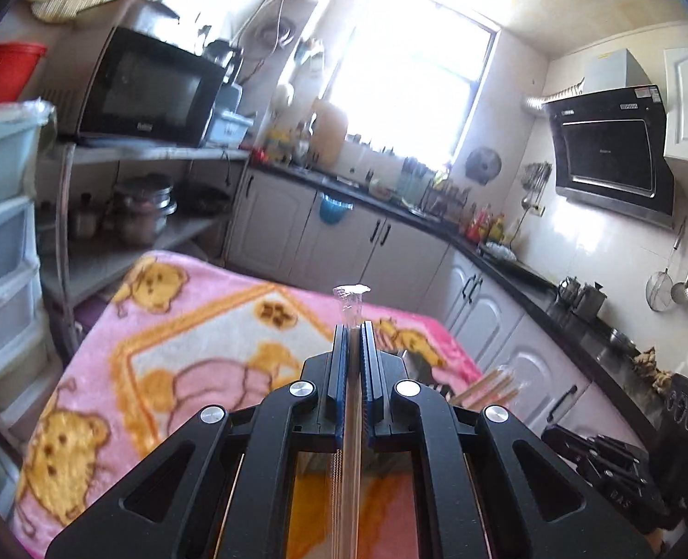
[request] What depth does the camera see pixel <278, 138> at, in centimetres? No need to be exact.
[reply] 176 centimetres.
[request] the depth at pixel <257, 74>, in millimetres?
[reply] 1389 millimetres.
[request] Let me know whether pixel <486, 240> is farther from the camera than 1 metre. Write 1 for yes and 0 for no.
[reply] 1
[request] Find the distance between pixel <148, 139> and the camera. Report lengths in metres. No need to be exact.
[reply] 0.51 metres.
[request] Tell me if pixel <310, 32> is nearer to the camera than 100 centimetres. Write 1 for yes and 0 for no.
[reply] 0
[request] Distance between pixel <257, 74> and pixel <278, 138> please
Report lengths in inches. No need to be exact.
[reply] 19 inches.
